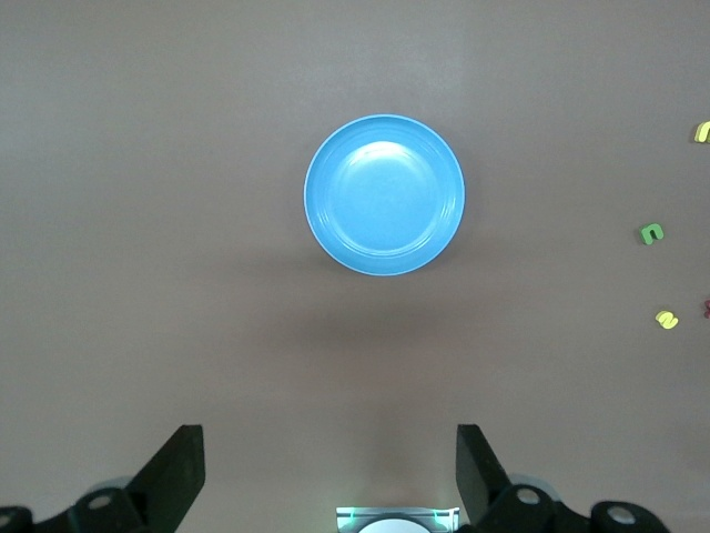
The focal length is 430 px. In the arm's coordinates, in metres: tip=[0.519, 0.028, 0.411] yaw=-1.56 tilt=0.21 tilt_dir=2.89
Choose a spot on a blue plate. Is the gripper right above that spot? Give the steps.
Blue plate: at (383, 191)
Spot straight below the gripper: (366, 228)
Offset right in the picture ~ 0.022 m
Offset up in the picture ~ 0.047 m
Picture right, in the arm's axes = (cos(yaw), sin(yaw)) = (cos(-1.56), sin(-1.56)) = (0.011, -1.000)
Picture up, in the arm's axes = (-sin(yaw), cos(yaw)) = (1.000, 0.011)
Move = offset right * picture right + offset up * picture up = 0.022 * (0.011, -1.000) + 0.047 * (1.000, 0.011) = (0.047, -0.021) m
Goal = tip + move = (0.519, 0.028) + (0.047, -0.021) = (0.566, 0.007) m
Distance to move = sqrt(0.047**2 + (-0.021)**2) = 0.051 m
Lined up (within 0.02 m)? 0.051 >= 0.02, so no
